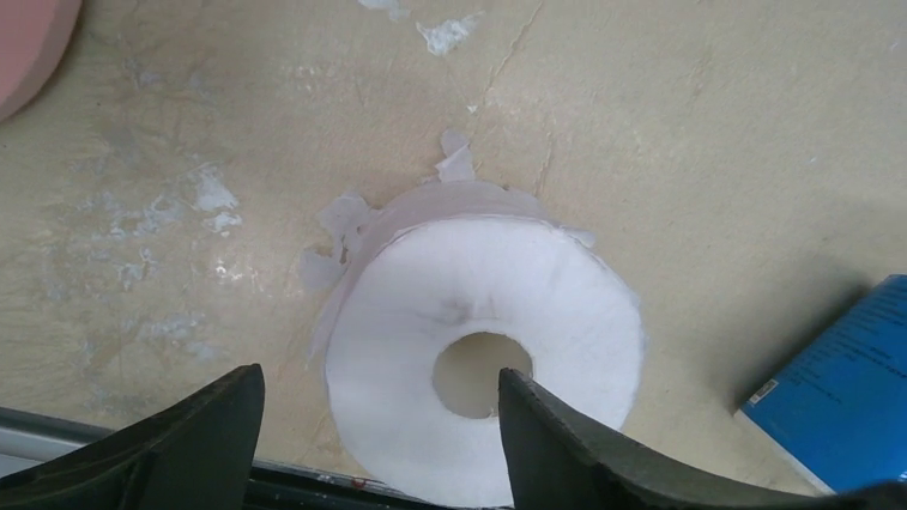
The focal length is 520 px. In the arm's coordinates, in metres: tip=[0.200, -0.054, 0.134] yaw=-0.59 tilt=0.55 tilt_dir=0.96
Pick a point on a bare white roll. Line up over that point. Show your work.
Bare white roll: at (454, 289)
Where the gripper would land: (382, 339)
Gap right in the image ≈ 0.024 m
Gap up in the image ≈ 0.017 m
Image right, in the arm's axes = (cos(yaw), sin(yaw)) = (cos(-0.59), sin(-0.59)) = (0.831, -0.556)
Image up, in the arm's axes = (-sin(yaw), cos(yaw)) = (0.556, 0.831)
Move = gap right × image right + gap up × image up = 0.024 × (0.831, -0.556) + 0.017 × (0.556, 0.831) = (0.029, 0.001) m
New position = tip + move = (0.200, -0.054) + (0.029, 0.001) = (0.229, -0.053) m
Length of the move = √(0.029² + 0.001²) = 0.029 m
Lined up already (within 0.02 m)? 0.029 ≥ 0.02, so no
